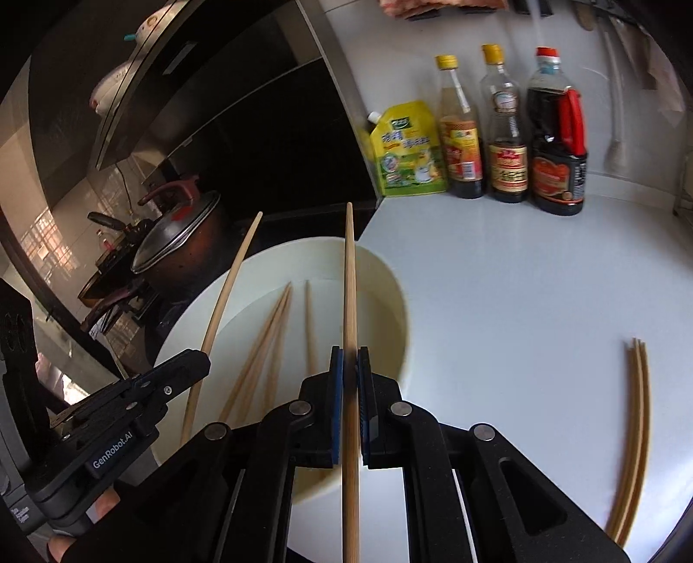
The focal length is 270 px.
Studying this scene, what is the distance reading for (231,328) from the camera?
33.1 centimetres

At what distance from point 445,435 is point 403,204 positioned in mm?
444

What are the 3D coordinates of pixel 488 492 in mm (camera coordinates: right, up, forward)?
(34, -48, 45)

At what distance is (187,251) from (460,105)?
0.45m

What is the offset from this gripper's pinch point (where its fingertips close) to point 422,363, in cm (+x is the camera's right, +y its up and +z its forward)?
(6.9, -2.8, 11.2)

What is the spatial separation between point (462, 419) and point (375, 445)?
16.2 centimetres

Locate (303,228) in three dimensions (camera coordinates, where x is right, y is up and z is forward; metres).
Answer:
(-0.090, 0.135, 0.522)

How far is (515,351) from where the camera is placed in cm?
21.1

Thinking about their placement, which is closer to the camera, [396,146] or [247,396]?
[247,396]

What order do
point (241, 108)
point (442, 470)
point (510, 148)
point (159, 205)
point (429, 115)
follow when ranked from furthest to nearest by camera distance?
point (159, 205) > point (241, 108) > point (429, 115) > point (510, 148) > point (442, 470)

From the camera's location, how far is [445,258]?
32.6 centimetres

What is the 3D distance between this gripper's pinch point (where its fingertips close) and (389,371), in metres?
0.10

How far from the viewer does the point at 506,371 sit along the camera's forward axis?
201mm

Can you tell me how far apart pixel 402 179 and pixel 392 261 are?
0.655ft

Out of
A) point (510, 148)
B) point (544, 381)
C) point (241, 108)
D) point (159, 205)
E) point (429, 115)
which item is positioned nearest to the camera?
point (544, 381)

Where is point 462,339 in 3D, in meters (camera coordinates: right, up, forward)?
(0.112, -0.043, 0.242)

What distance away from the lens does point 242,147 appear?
1.597 ft

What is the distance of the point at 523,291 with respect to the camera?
249 millimetres

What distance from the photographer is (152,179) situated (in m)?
0.70

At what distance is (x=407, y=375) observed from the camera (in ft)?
0.50

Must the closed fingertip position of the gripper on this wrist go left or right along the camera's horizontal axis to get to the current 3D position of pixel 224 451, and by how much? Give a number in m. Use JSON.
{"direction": "left", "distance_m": 0.035}

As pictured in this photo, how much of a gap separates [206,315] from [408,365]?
279mm

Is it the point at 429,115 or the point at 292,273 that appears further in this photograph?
the point at 429,115

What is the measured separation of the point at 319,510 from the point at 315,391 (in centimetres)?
16.7

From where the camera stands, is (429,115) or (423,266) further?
(429,115)

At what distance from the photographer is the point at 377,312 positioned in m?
0.27

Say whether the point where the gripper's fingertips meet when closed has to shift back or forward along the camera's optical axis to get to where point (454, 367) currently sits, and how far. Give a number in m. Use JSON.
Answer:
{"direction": "forward", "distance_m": 0.097}
